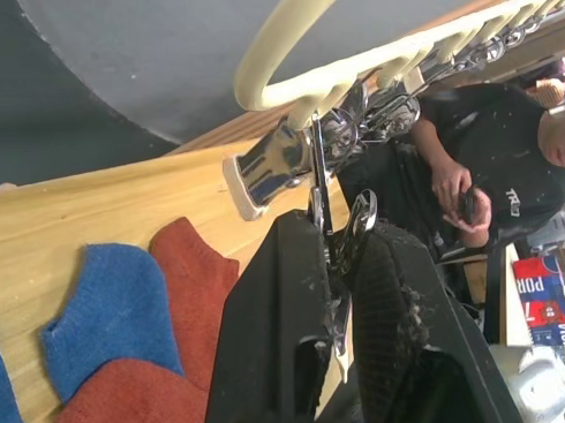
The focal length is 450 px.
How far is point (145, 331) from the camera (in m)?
0.30
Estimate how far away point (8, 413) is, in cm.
22.2
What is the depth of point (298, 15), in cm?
6.8
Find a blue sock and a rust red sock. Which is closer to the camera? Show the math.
Blue sock: pixel (115, 317), depth ≈ 28.3 cm
Rust red sock: pixel (200, 277), depth ≈ 34.9 cm
Comparison: 28.3 < 34.9
Answer: blue sock
